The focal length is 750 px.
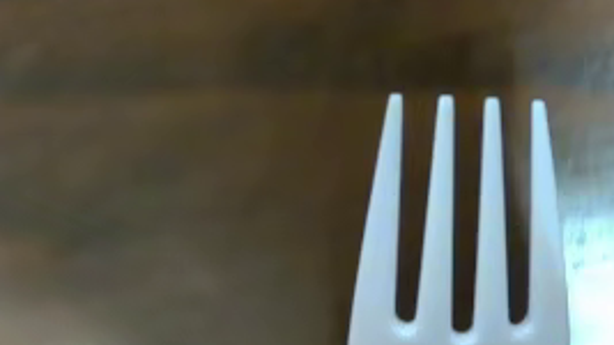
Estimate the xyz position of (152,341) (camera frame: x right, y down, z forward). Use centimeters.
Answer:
(-2.0, 2.2, 10.3)

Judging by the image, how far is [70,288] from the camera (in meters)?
0.102

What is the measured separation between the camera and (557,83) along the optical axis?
82 mm

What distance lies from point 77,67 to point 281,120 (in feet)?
0.077

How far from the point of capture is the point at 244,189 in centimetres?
9.3

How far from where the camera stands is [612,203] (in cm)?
8.7

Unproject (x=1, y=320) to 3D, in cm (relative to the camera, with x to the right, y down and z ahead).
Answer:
(-3.9, 1.9, 10.5)

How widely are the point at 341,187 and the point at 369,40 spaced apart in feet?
0.060

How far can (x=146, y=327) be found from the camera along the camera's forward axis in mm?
102

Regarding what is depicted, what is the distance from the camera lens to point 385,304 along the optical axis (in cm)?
7.8

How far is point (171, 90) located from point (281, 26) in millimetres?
15

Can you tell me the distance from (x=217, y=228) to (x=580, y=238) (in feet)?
0.148

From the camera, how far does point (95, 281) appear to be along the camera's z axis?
101mm

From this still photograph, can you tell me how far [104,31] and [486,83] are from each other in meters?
0.043

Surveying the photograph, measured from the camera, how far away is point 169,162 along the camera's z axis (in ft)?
0.305

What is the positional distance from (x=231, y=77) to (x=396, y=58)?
1.9 centimetres

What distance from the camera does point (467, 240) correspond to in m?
0.080

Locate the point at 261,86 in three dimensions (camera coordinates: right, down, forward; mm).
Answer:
(-5, -10, 88)
